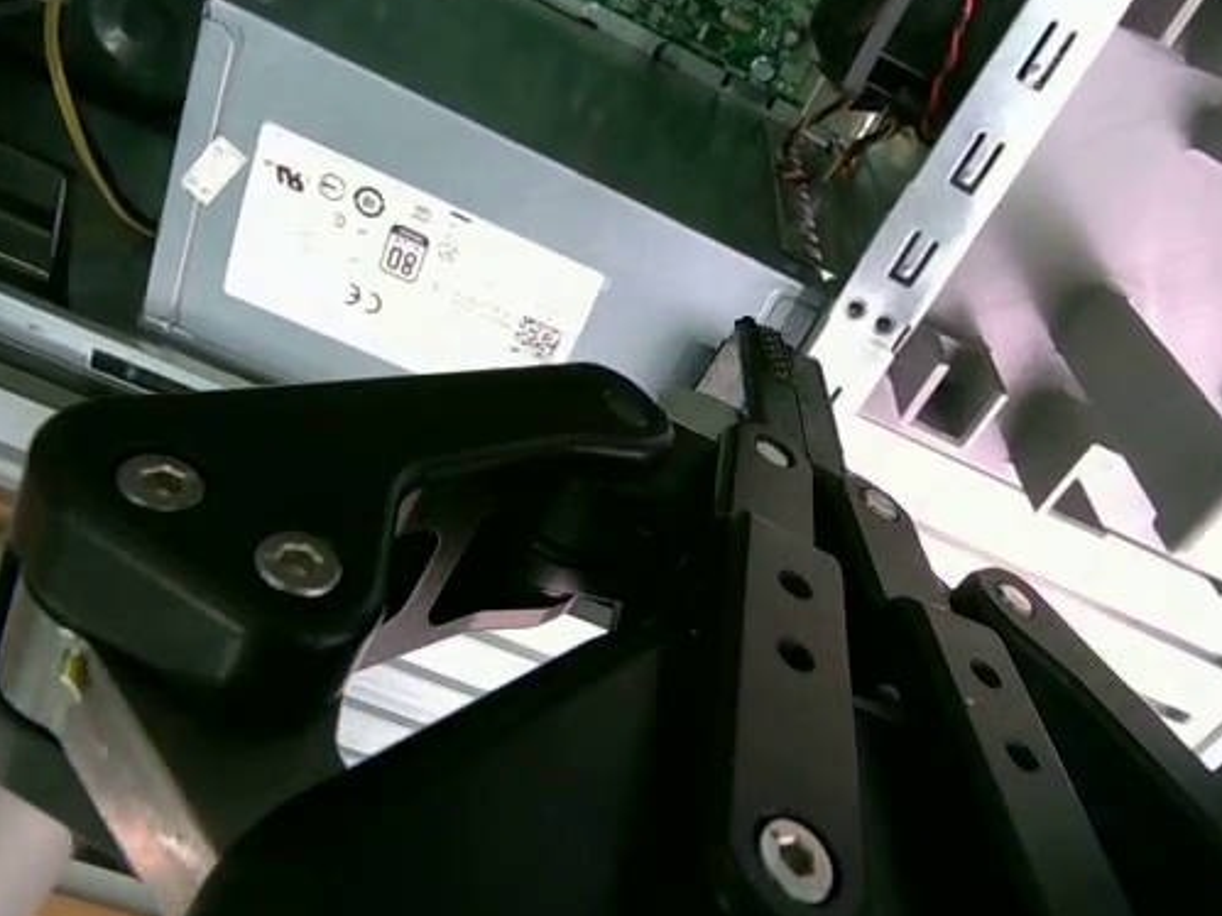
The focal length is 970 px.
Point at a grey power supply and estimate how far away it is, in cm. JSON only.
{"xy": [437, 177], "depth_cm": 20.4}
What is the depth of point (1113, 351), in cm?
34.7
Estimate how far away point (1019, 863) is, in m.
0.073
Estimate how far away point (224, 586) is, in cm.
7.1
